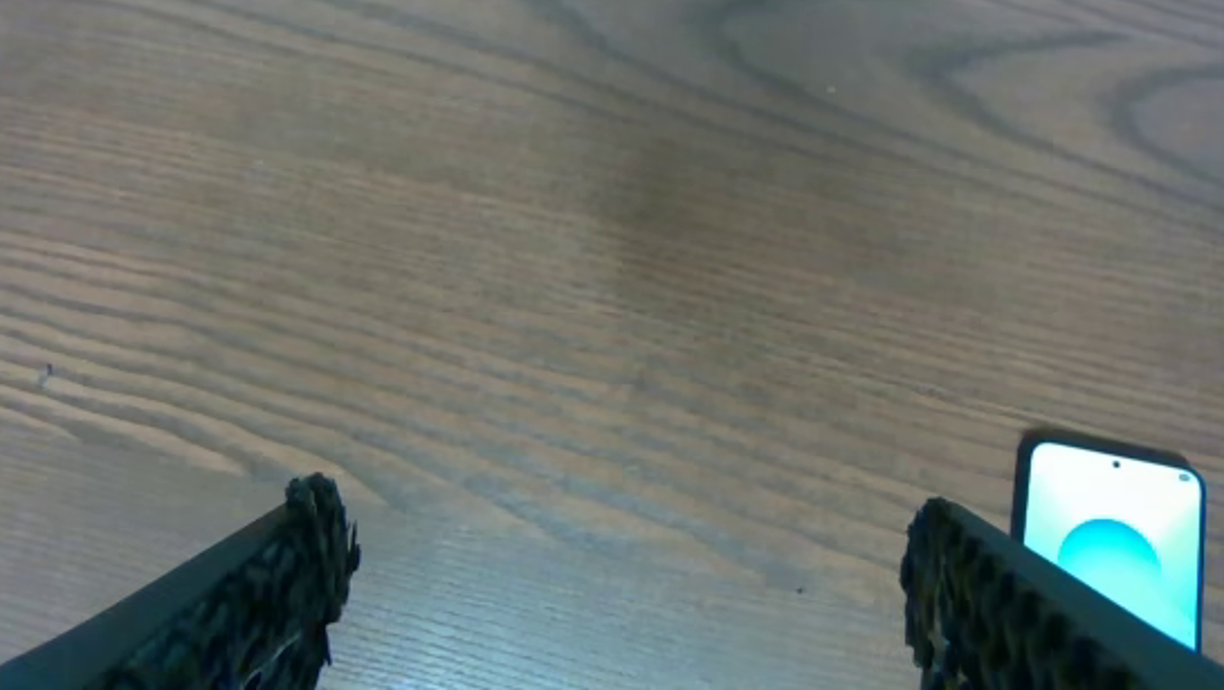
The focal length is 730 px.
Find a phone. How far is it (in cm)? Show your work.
Location: (1108, 502)
Edges: (1015, 519), (1202, 554)
Apparent size = sqrt((1202 - 1015)**2 + (554 - 519)**2) = 190 px
True size ~ 7.6 cm
Distance from the camera = focal length * true size / apparent size = 730 * 7.6 / 190 = 29.2 cm
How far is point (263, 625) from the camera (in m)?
0.081
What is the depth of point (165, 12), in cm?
35.2
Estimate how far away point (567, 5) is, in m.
0.356
